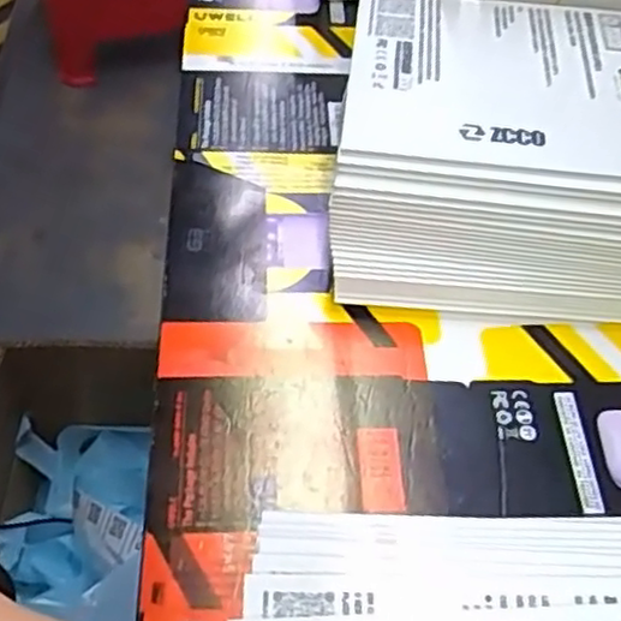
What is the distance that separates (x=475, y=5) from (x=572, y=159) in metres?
0.11

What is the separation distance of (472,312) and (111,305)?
1.05 m

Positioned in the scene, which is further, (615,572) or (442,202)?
(442,202)

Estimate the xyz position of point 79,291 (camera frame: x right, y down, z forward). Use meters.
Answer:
(-0.373, -0.031, 1.319)

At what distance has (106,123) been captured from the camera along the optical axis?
1569 millimetres

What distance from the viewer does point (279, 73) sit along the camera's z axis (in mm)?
408

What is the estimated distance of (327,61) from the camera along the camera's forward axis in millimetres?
415

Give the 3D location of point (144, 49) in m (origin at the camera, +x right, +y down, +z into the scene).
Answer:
(-0.319, -0.501, 1.551)

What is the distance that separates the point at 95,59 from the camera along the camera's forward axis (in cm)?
160.0

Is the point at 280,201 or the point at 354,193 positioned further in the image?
the point at 280,201

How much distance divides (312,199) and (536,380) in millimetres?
122

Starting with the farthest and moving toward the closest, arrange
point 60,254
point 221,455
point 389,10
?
point 60,254, point 389,10, point 221,455

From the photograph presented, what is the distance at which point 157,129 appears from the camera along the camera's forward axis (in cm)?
151.0

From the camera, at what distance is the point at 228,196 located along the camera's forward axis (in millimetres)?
358

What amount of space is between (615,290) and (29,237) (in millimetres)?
1213

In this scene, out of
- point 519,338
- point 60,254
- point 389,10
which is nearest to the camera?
point 519,338

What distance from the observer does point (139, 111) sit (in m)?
1.54

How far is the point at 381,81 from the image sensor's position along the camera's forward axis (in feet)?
1.05

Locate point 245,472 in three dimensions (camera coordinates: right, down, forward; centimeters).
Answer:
(-2.2, 5.5, 28.2)

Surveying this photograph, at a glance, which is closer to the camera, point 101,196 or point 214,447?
point 214,447

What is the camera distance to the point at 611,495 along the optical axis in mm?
287

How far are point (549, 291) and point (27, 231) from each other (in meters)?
1.21

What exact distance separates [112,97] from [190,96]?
1278 mm
